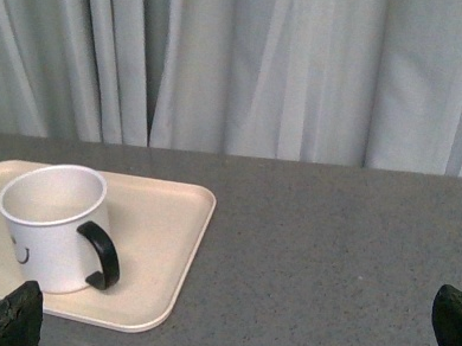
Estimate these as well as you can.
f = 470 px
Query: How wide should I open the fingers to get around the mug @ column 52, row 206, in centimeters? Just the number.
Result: 8.6
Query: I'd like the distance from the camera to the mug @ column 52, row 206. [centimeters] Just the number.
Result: 48.4
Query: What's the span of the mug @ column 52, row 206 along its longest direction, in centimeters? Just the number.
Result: 12.3
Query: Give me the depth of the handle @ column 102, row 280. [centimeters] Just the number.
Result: 43.0
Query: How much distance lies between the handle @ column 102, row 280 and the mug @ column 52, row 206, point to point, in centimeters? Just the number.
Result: 10.5
